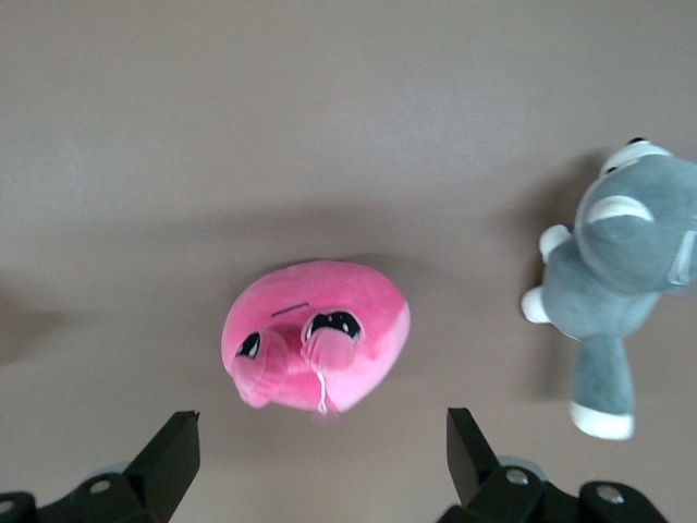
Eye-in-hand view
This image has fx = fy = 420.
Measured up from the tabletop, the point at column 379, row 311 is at 10.9 cm.
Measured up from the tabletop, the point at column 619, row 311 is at 9.4 cm.
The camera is 46.8 cm above the tabletop.
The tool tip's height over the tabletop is 32.2 cm.
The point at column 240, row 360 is 18.2 cm above the tabletop.
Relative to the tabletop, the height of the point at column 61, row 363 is 0.0 cm.
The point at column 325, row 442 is 0.0 cm above the tabletop.
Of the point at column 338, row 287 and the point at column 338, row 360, the point at column 338, row 360 is higher.
